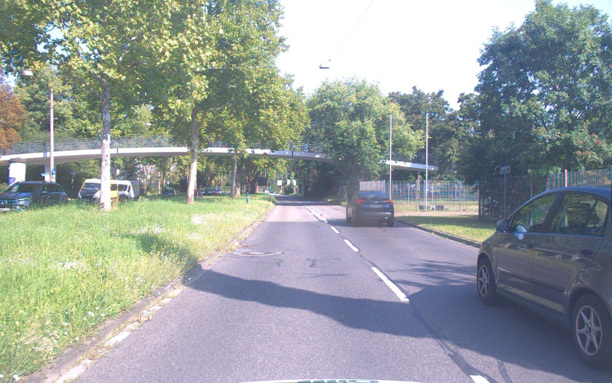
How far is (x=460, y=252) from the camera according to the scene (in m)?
12.8

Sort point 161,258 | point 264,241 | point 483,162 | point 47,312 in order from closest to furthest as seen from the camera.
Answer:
1. point 47,312
2. point 161,258
3. point 264,241
4. point 483,162

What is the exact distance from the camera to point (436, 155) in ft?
230

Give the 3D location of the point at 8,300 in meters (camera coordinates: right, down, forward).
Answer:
(-2.73, 0.97, 4.64)

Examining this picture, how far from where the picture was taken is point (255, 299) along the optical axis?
23.6 feet

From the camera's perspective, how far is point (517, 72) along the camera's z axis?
20.3 m

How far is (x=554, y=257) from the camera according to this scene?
521 centimetres

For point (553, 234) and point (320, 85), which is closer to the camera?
point (553, 234)

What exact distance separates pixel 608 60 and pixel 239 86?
22693mm

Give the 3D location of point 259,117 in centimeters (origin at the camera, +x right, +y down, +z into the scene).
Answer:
(-391, -517, 3941)

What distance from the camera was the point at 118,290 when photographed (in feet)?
19.8

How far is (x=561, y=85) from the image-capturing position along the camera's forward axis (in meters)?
22.4

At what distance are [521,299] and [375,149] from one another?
4442cm

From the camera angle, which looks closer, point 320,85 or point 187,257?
point 187,257

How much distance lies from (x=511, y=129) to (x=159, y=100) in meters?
15.6

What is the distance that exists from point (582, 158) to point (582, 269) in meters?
16.5

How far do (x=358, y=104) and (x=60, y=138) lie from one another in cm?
3645

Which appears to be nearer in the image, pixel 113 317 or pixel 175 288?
pixel 113 317

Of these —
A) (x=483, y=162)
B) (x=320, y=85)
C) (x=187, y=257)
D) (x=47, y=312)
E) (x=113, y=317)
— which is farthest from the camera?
(x=320, y=85)

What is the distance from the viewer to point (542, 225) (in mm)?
5921

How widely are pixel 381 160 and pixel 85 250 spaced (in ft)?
171

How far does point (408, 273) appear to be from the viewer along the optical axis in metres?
9.47

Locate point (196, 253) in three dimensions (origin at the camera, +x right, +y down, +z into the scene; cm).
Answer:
(-230, 124, 1030)
